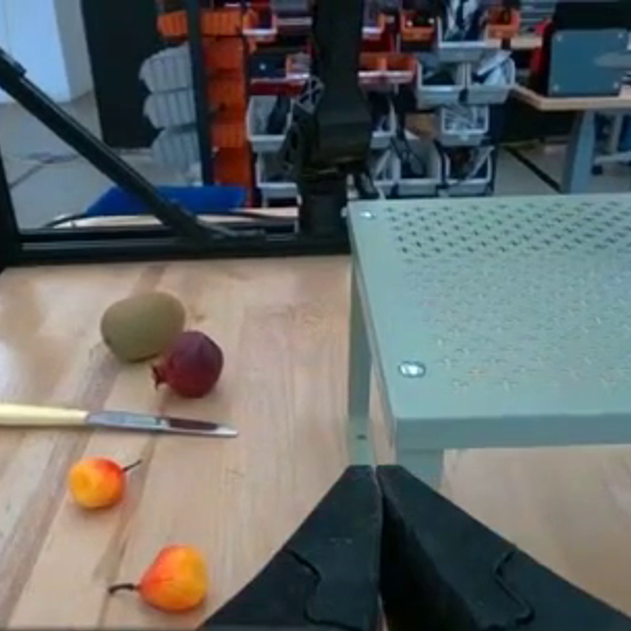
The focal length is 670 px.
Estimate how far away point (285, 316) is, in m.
0.626
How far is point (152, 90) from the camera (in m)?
2.568
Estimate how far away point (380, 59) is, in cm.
217.4
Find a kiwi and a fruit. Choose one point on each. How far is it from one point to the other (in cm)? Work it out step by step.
Kiwi: pixel (144, 320), depth ≈ 53.8 cm
Fruit: pixel (189, 366), depth ≈ 48.7 cm
Offset in the image plane ≈ 5.9 cm
Depth offset = 53.8 − 48.7 = 5.1 cm
Distance = √(offset in the image plane² + depth offset²) = √(5.9² + 5.1²) = 7.8 cm
